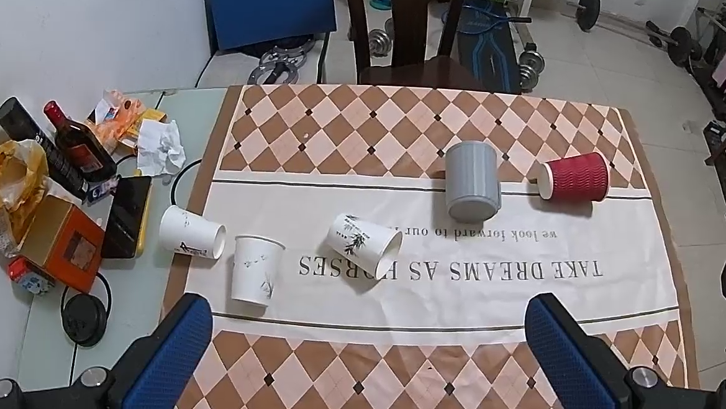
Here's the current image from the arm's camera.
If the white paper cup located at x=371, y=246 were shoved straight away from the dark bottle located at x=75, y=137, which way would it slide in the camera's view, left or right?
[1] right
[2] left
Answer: 1
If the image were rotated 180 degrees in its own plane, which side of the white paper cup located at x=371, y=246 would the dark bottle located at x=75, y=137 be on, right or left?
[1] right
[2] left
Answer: 1
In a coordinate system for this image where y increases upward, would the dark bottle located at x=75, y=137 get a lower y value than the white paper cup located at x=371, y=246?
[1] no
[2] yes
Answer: 1
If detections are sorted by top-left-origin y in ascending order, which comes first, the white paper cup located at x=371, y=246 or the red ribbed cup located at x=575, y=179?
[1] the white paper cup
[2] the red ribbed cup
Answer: 2
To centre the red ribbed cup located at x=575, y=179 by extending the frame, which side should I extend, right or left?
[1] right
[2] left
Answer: 1
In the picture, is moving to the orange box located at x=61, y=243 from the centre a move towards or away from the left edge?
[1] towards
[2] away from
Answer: 1
